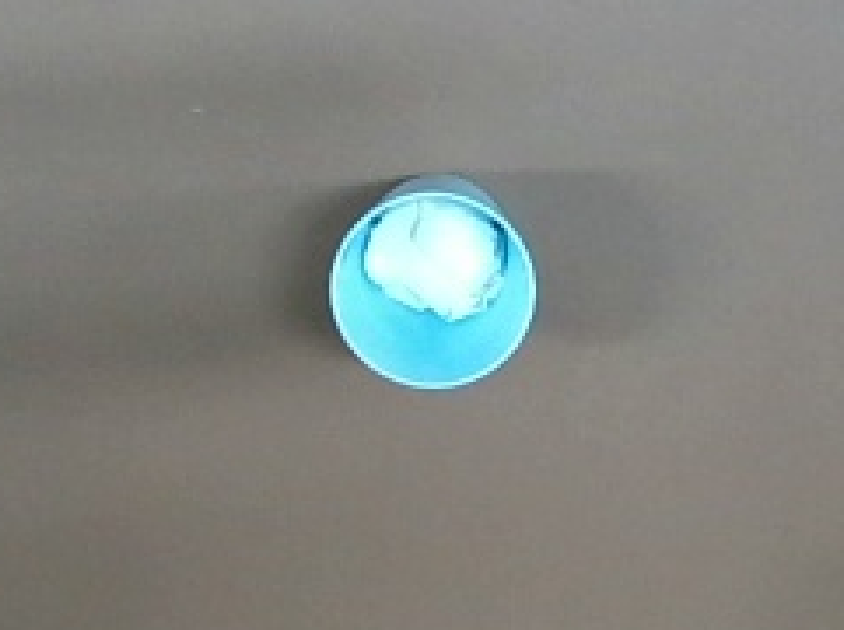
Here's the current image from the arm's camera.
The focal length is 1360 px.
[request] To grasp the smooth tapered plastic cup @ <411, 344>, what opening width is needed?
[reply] around 0.08 metres
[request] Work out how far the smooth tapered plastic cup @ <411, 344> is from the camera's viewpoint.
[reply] around 0.55 metres
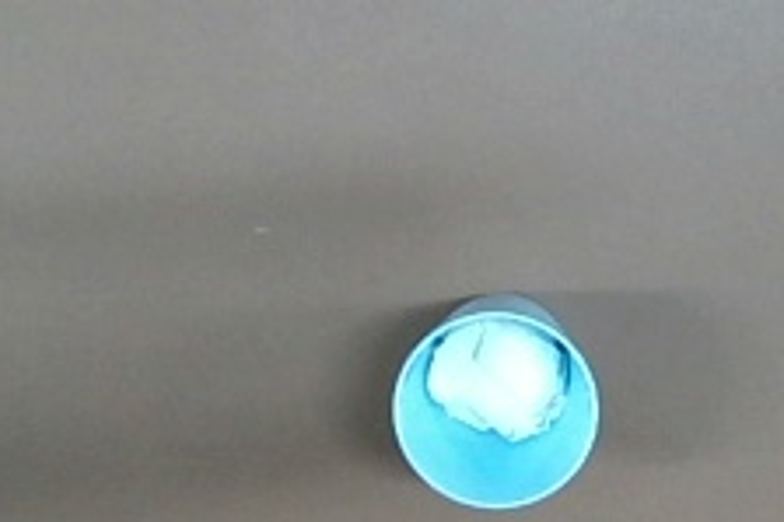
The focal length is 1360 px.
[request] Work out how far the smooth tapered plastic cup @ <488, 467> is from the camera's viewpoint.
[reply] around 0.55 metres
